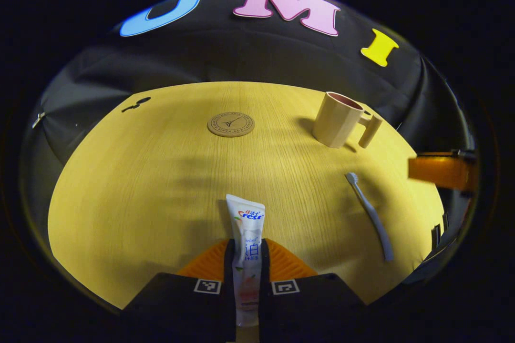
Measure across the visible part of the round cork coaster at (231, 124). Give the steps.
Actual span ≈ 9.1 cm
Edge pixels: (207, 124), (254, 124)
Apparent span = 254 - 207 = 47 px
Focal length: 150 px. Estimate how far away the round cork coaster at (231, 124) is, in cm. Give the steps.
Distance = focal length · actual span / apparent span = 150 · 9.1 / 47 = 29.0 cm
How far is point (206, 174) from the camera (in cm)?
20.0
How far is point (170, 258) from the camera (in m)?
0.122
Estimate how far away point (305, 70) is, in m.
0.424
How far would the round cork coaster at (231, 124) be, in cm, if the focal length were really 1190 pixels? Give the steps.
Distance = focal length · actual span / apparent span = 1190 · 9.1 / 47 = 230.4 cm
